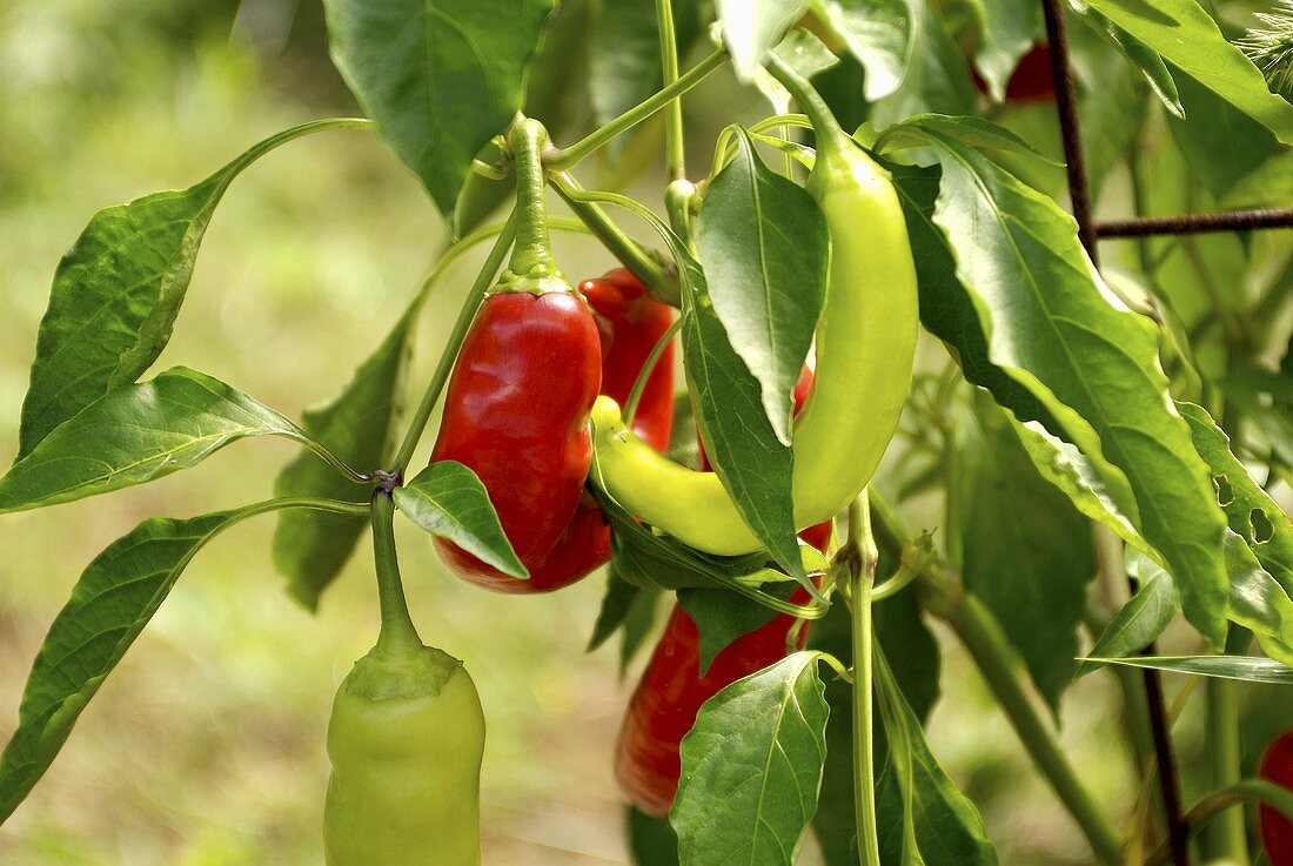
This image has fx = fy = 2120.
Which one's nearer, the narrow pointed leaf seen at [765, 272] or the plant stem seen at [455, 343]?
the narrow pointed leaf
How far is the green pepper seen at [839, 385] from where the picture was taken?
50.0 cm
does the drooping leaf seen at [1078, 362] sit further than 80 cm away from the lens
no
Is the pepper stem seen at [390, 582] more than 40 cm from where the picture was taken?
yes
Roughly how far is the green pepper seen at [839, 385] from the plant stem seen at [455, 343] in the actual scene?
12.1 cm
